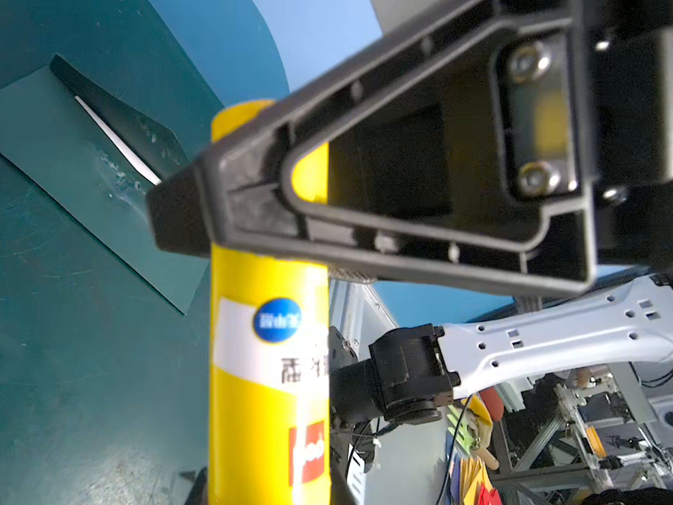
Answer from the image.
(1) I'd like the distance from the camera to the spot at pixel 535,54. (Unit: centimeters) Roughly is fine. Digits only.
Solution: 8
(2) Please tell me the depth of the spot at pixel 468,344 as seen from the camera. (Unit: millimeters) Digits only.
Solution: 419
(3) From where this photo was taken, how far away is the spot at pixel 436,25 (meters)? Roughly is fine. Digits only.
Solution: 0.07
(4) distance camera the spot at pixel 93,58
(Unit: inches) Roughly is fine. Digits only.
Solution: 14
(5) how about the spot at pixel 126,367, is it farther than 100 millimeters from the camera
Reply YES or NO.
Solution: YES
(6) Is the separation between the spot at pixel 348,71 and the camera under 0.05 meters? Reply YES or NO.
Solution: NO
